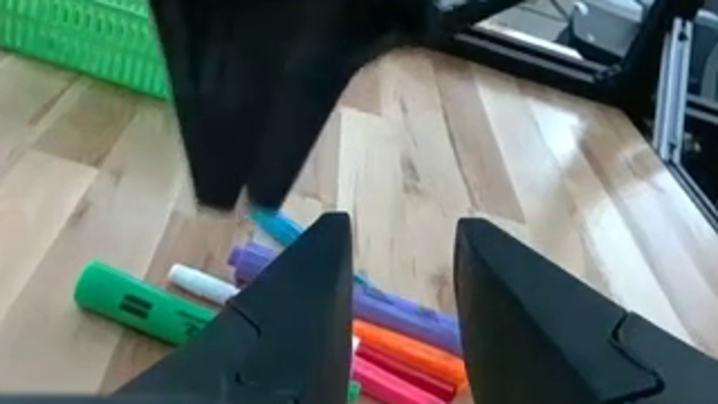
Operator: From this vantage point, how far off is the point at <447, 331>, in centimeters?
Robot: 34.3
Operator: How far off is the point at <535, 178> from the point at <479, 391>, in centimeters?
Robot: 49.6
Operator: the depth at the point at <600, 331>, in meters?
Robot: 0.072
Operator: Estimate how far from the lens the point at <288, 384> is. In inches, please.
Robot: 2.4
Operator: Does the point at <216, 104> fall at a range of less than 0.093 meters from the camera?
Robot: no
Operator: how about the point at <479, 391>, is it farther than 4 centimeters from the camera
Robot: yes
